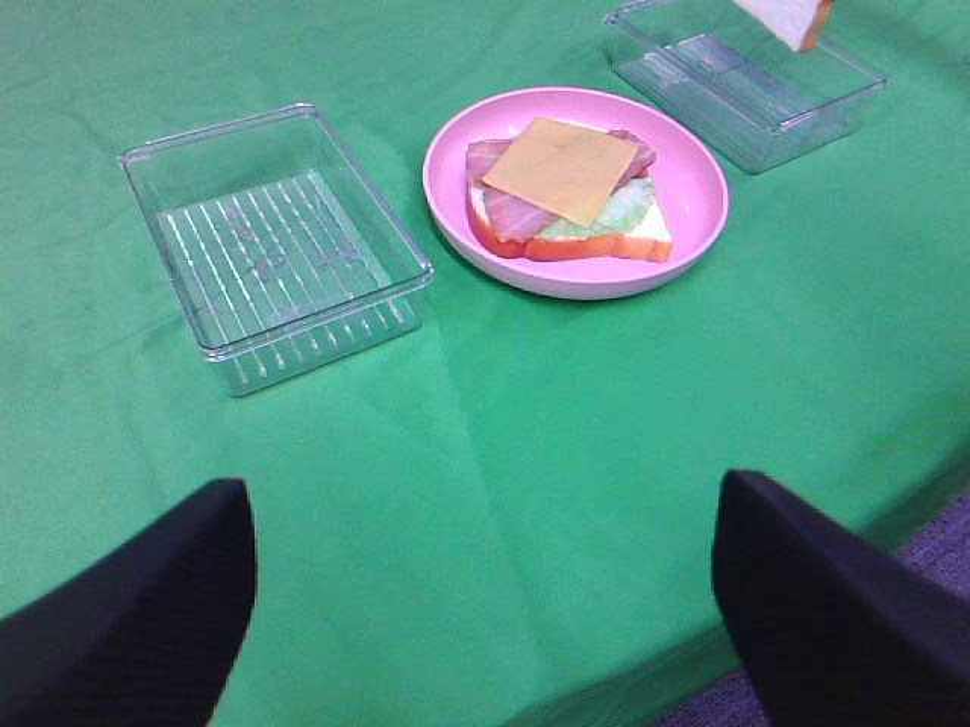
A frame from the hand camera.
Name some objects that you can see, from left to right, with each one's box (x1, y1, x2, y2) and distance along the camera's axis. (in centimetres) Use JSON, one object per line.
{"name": "clear plastic container", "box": [120, 103, 433, 395], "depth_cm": 49.5}
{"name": "pink plate", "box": [423, 86, 729, 300], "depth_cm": 54.0}
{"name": "sandwich", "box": [467, 118, 673, 262], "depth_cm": 50.8}
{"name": "bread slice", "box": [467, 176, 673, 262], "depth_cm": 49.8}
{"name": "clear plastic container", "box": [605, 0, 887, 173], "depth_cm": 67.7}

